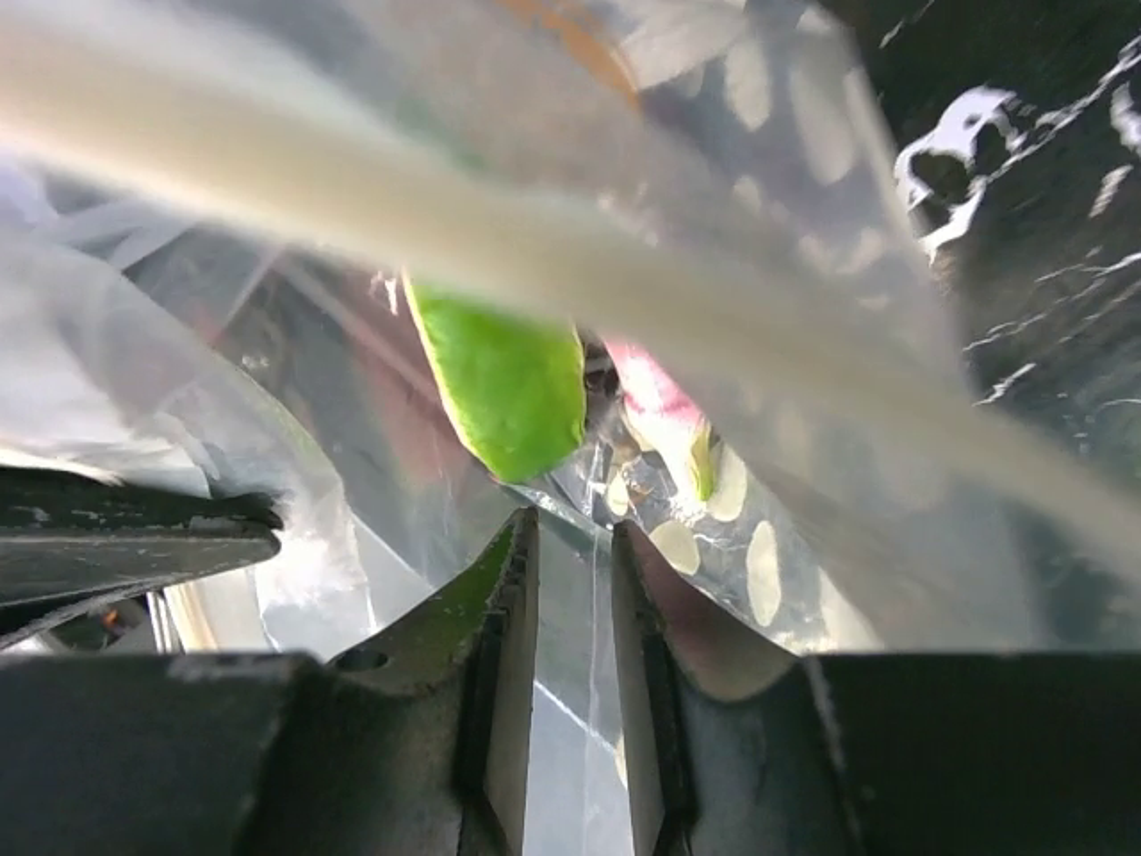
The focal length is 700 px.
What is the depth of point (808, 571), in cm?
26.8
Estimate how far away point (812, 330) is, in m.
0.21
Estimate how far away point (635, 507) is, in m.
0.30
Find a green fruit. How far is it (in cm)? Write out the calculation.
Location: (508, 373)
Edges: (441, 391), (579, 343)
Span in the image = √((579 − 441)² + (391 − 343)²) = 146 px
True span ≈ 4.6 cm
Depth = focal length × true span ÷ span in the image = 700 × 4.6 ÷ 146 = 22.1 cm
